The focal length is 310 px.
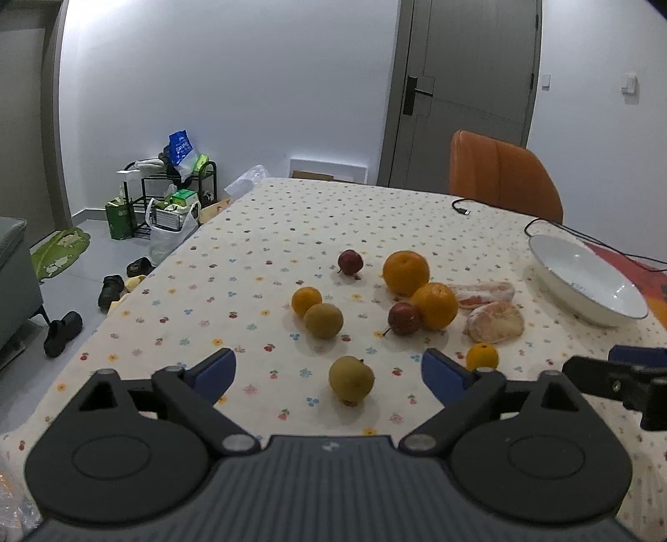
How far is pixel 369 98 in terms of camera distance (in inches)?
58.95

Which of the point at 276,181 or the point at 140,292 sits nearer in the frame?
the point at 140,292

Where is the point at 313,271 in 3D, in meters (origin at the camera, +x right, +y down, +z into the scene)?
(-0.017, -0.008, 0.302)

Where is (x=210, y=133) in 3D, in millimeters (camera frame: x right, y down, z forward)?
(-738, -891, 1652)

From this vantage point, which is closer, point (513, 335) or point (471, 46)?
point (513, 335)

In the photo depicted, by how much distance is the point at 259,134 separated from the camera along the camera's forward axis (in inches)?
64.91

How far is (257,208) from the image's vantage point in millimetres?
435

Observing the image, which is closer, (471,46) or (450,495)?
(450,495)

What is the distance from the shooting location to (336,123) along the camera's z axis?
1.590 meters

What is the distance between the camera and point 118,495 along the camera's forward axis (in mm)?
36

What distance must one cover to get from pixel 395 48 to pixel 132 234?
6.668 feet

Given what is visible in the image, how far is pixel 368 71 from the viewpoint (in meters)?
1.418

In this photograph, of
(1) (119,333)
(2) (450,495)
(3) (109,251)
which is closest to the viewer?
(2) (450,495)

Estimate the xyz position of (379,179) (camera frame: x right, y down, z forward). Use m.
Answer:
(0.283, -0.579, 1.725)

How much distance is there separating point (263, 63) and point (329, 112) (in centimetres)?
49.0

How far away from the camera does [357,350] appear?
0.714 ft

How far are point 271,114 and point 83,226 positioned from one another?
1823 mm

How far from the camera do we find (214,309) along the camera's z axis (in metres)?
0.237

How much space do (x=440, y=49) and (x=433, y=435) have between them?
1884mm

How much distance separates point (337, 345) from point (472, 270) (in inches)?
8.25

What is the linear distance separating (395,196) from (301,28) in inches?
57.97

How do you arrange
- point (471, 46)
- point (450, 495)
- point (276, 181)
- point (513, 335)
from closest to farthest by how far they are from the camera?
point (450, 495) < point (513, 335) < point (276, 181) < point (471, 46)

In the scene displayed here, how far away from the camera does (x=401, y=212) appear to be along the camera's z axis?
480mm
